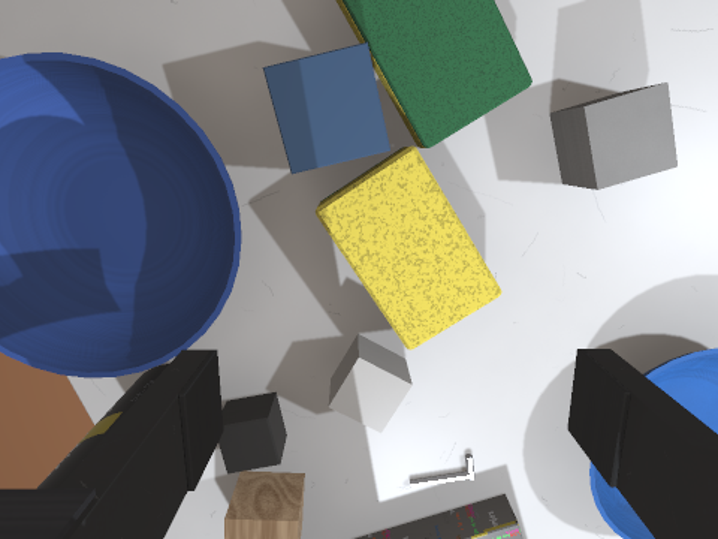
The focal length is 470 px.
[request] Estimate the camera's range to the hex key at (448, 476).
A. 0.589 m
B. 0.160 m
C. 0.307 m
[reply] C. 0.307 m
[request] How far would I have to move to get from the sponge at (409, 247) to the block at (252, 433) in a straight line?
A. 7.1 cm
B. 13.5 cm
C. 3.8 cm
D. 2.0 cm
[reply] B. 13.5 cm
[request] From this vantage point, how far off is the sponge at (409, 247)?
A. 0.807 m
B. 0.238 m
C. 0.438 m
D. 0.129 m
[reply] B. 0.238 m
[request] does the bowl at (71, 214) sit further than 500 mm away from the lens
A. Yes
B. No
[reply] B. No
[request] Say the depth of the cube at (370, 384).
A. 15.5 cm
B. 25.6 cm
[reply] B. 25.6 cm
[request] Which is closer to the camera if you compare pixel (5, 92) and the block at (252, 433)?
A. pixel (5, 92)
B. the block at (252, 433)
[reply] A. pixel (5, 92)
